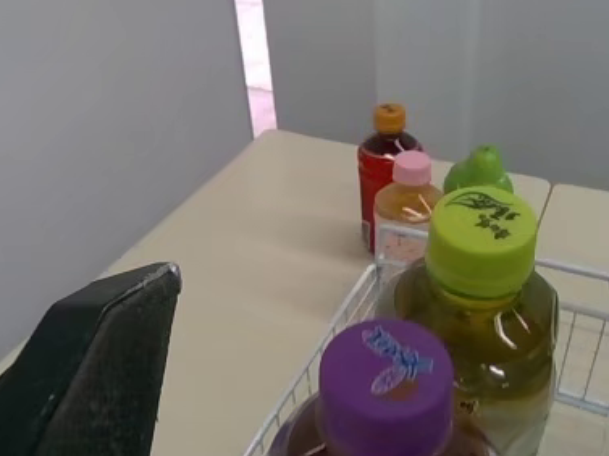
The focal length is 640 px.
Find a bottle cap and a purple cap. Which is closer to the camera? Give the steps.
Bottle cap: at (482, 235), depth ≈ 17.9 cm
Purple cap: at (385, 369), depth ≈ 14.3 cm
Compare the depths: 14.3 < 17.9
Closer: purple cap
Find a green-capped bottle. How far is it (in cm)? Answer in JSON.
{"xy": [475, 291], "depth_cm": 18.2}
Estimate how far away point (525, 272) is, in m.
0.184
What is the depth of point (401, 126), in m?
0.570
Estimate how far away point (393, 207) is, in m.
0.507
